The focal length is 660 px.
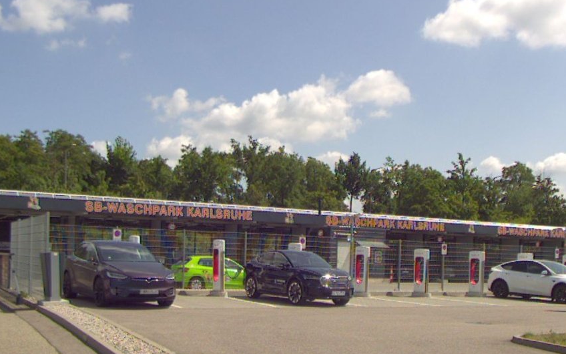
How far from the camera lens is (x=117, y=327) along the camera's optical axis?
1047 centimetres

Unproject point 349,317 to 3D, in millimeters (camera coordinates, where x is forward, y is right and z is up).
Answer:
(15132, 1553, -3148)

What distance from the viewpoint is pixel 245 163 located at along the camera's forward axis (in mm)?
76831

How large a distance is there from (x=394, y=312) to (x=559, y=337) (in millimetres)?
5754

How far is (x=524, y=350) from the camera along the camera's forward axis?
11.1 meters

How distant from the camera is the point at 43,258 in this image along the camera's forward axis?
1477 cm

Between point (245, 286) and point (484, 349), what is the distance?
11.8 meters

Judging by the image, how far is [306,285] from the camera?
19.1 m

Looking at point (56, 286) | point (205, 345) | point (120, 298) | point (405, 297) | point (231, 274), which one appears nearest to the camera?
point (205, 345)

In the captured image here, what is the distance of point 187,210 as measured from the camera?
3563 cm

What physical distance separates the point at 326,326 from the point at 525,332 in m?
3.80

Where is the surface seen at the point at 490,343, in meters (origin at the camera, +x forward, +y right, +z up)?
(11.71, 3.73, -2.88)

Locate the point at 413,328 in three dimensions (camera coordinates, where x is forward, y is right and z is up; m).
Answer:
(13.26, 2.66, -2.97)

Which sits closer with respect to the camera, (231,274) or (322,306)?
(322,306)

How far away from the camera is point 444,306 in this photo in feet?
63.7

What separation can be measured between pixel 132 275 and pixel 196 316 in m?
3.13

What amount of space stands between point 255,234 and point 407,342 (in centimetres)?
5355

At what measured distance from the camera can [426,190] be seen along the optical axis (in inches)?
3102

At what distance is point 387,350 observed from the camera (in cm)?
1044

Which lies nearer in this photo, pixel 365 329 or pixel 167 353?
pixel 167 353

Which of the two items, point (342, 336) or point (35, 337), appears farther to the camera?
point (342, 336)

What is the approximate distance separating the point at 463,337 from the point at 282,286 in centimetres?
832

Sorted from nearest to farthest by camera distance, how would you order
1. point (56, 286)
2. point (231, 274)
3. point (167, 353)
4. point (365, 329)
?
point (167, 353) < point (365, 329) < point (56, 286) < point (231, 274)
